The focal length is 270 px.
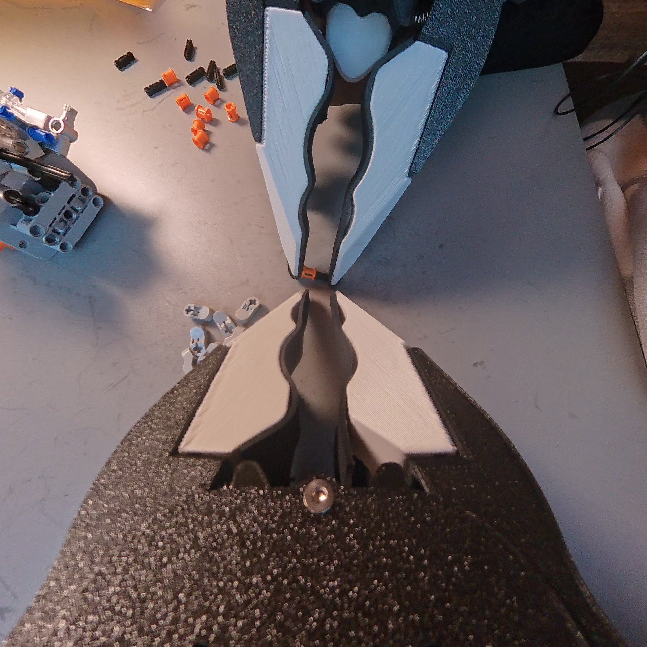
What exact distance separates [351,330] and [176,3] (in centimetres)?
30.8

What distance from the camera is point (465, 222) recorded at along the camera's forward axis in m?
0.169

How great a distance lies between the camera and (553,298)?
6.17 inches

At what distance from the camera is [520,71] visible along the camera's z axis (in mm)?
199

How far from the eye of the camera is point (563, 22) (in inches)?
7.36

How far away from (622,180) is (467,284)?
0.443ft

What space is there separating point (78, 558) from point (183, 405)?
0.109 ft

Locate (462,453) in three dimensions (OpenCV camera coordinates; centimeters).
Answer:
(3.3, 3.1, 6.4)

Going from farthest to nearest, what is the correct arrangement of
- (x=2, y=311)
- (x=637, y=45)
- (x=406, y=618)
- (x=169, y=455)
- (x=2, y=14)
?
(x=637, y=45) > (x=2, y=14) > (x=2, y=311) > (x=169, y=455) > (x=406, y=618)

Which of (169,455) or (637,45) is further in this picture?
(637,45)

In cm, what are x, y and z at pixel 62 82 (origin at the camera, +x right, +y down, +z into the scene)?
(-18.9, -17.4, 19.6)

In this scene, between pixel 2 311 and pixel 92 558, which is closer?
pixel 92 558

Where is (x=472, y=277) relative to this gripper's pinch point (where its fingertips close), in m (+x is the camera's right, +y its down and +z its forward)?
(0.088, -0.013, 0.008)

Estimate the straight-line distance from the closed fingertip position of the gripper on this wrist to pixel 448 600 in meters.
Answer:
0.127

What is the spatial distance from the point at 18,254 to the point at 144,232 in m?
0.074

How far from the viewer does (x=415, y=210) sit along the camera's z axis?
171 millimetres

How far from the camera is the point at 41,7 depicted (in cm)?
21.4

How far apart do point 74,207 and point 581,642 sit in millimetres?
238

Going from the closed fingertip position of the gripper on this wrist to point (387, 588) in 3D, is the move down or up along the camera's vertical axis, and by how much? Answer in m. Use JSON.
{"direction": "down", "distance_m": 0.055}

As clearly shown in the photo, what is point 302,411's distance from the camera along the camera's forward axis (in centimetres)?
14.2

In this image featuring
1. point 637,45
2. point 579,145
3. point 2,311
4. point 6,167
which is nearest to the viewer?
point 6,167

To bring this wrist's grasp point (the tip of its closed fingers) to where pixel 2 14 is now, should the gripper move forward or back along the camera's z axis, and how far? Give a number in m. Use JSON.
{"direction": "forward", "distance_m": 0.060}

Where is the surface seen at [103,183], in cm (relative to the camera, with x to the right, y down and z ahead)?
(-14.2, -9.1, 17.6)

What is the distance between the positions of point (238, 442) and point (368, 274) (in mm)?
121

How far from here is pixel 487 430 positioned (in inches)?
2.71

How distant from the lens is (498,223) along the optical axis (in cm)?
16.9

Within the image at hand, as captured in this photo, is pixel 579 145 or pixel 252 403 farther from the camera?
pixel 579 145
